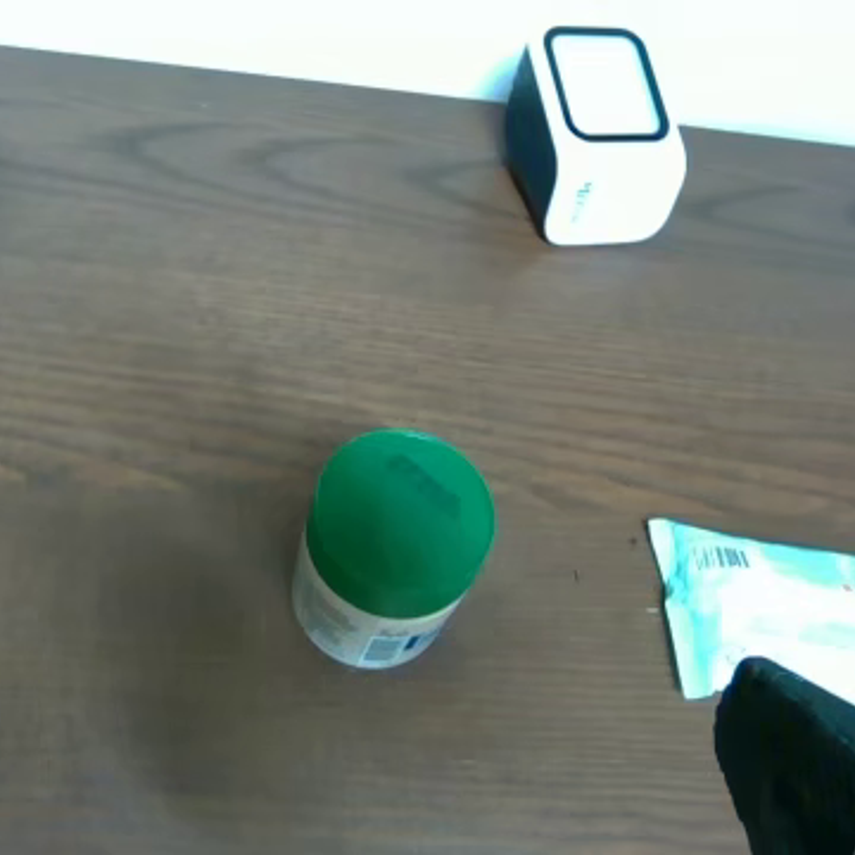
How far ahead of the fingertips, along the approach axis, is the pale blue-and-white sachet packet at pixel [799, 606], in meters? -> 0.204 m
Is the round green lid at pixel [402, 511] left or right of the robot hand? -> right
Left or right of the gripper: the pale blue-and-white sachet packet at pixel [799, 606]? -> right
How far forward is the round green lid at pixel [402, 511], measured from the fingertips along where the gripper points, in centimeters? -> 15.9 cm
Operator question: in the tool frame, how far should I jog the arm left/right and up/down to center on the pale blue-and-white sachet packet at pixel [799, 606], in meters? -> 0.203 m to the right; 0.151 m down
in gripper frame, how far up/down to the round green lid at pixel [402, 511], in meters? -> 0.073 m down
